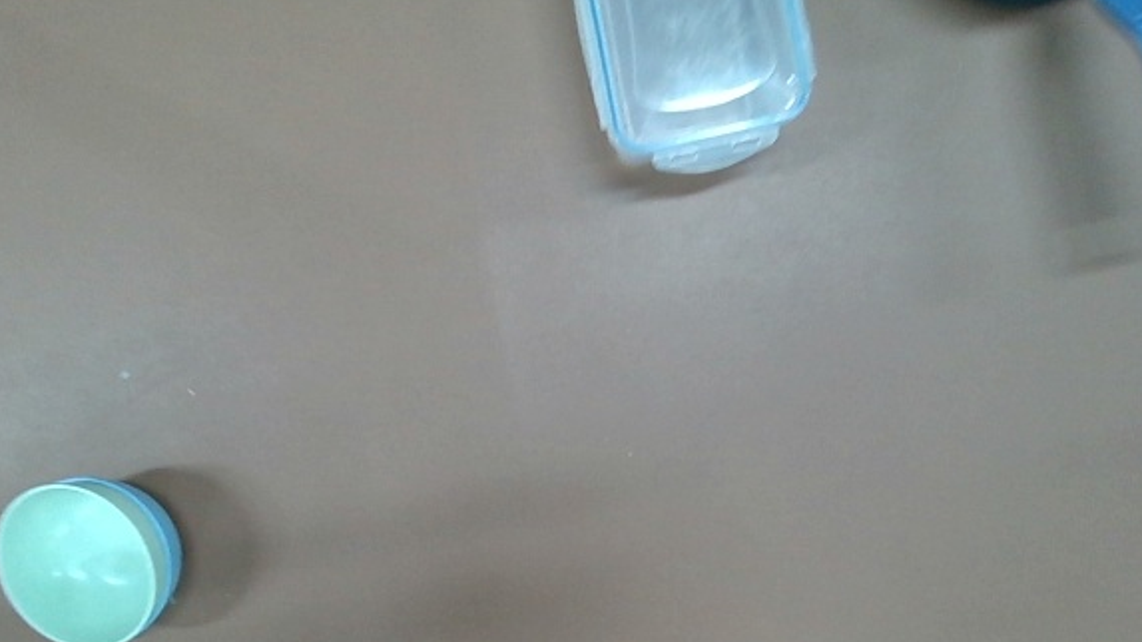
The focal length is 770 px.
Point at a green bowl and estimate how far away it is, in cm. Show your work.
Position in the image: (76, 565)
Edges: (24, 620), (148, 496)
Span in the image = √((148 - 24)² + (620 - 496)²) = 175 px
Physical span ≈ 13.6 cm
Depth = focal length × physical span / span in the image = 770 × 13.6 / 175 = 59.8 cm
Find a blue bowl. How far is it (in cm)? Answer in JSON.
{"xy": [174, 553], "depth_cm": 61.8}
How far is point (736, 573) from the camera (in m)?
0.600
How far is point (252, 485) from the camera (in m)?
0.637
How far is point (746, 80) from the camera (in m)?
0.502
